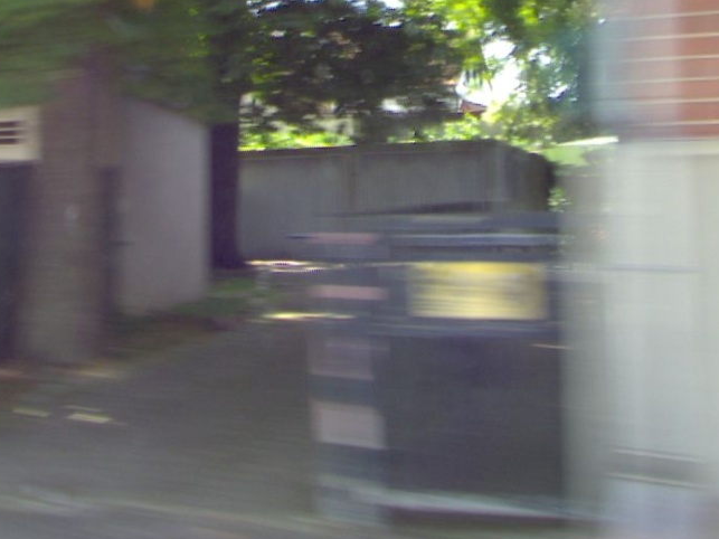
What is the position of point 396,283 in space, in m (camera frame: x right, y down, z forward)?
(0.15, 0.05, 4.93)

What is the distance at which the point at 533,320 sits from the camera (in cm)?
441

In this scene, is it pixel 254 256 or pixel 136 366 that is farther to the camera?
pixel 254 256

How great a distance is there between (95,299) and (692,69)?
16.0ft

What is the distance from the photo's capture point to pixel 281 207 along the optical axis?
23770 millimetres

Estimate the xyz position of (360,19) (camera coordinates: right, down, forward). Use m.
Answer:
(-0.01, -3.80, 17.28)

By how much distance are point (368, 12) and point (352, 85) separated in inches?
69.2

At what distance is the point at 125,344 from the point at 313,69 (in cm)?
1030

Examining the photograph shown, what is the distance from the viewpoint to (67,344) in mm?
7521

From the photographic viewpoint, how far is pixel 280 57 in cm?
1880

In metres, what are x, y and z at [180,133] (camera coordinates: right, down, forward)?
(-2.11, -1.54, 12.70)

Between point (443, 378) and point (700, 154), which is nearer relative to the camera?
point (700, 154)

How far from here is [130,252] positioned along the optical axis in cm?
1091

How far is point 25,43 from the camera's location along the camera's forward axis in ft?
22.9

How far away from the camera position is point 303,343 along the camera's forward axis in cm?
929

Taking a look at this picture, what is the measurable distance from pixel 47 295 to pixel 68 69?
2.00 m

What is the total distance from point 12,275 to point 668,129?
5.16 metres

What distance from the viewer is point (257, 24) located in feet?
47.9

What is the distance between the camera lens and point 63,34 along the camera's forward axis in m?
6.13

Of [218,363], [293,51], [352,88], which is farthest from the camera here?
[293,51]

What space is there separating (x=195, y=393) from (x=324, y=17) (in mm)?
9033

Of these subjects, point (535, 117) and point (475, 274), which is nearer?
point (475, 274)

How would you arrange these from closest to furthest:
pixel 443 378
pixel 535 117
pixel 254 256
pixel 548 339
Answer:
pixel 548 339 → pixel 443 378 → pixel 254 256 → pixel 535 117
